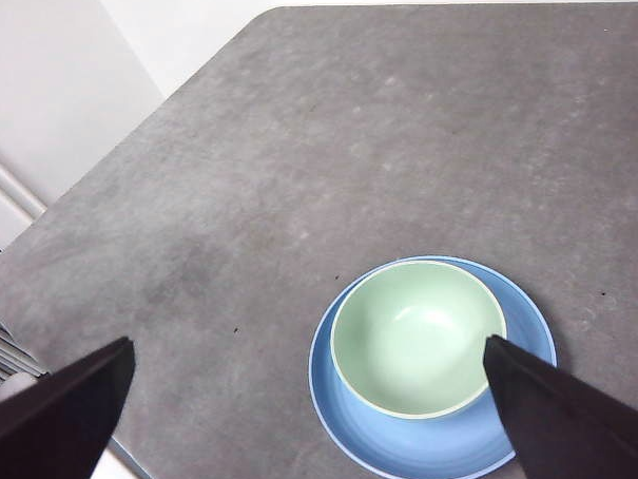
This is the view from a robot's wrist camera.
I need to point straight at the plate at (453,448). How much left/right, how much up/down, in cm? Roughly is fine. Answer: Right: 11 centimeters, then down: 21 centimeters.
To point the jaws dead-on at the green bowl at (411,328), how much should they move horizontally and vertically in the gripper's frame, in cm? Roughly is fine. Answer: Right: 9 centimeters, then down: 16 centimeters.
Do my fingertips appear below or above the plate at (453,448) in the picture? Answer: Above.
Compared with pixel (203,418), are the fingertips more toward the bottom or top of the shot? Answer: Top.
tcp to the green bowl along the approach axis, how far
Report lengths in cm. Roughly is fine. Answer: 27 centimeters.
